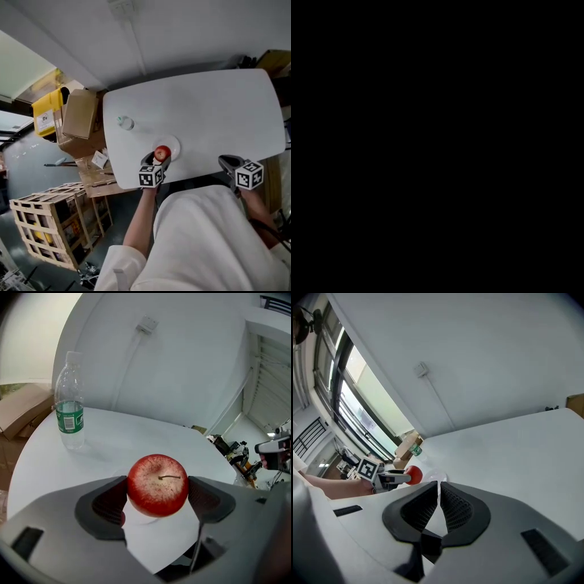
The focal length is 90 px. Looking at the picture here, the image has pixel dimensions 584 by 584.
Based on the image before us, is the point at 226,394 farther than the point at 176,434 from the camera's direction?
Yes

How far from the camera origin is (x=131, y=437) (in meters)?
0.33

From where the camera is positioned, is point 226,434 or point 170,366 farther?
point 226,434

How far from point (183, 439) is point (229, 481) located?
0.41 meters

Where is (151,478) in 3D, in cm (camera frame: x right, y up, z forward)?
(0.5, -3.6, 7.4)

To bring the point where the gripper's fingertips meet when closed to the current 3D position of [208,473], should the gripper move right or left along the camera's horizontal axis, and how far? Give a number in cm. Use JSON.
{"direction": "right", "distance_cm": 27.7}

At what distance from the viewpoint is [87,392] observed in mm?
379

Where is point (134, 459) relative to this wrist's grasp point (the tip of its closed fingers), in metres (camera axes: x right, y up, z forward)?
(-0.059, -0.012, 0.156)

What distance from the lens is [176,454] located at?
357 millimetres

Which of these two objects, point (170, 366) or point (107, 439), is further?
point (170, 366)

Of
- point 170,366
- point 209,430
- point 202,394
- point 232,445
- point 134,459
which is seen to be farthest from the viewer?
point 232,445

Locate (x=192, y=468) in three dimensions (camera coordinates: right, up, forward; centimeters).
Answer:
(20.2, -13.4, 32.4)

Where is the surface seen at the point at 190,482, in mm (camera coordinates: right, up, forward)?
(43, -44, 71)

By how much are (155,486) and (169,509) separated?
0.084 feet

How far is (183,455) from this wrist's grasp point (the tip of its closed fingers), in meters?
0.31

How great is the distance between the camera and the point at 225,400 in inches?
39.73

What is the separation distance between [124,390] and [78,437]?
38.5cm

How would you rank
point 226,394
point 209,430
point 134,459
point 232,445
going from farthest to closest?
point 232,445 > point 209,430 > point 226,394 > point 134,459

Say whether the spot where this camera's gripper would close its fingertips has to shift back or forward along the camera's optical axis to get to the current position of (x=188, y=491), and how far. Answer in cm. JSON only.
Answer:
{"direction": "back", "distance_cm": 3.4}

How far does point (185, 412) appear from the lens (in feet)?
2.61

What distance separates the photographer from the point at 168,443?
396mm

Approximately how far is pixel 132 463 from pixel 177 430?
433mm

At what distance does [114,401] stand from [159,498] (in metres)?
0.53

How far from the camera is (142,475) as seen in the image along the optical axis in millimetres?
76

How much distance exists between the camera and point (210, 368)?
498mm

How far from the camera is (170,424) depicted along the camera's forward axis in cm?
60.2

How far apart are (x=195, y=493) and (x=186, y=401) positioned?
2.684 ft
